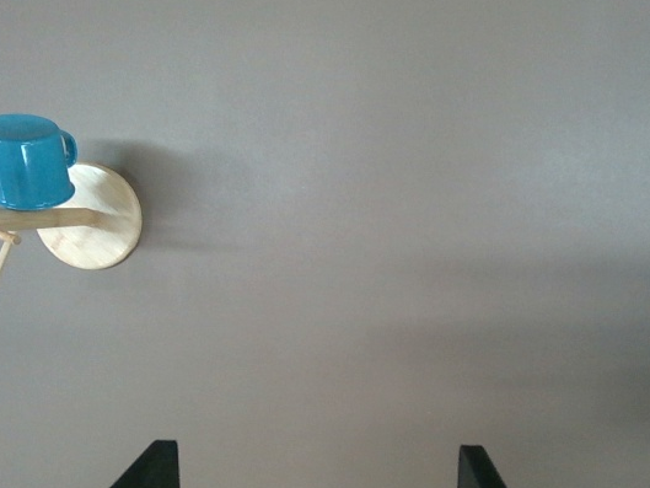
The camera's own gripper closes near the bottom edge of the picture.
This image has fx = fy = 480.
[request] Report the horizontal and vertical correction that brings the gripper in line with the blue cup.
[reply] Left: 0.280 meters; up: 0.163 meters
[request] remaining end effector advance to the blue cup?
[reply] 0.280 meters
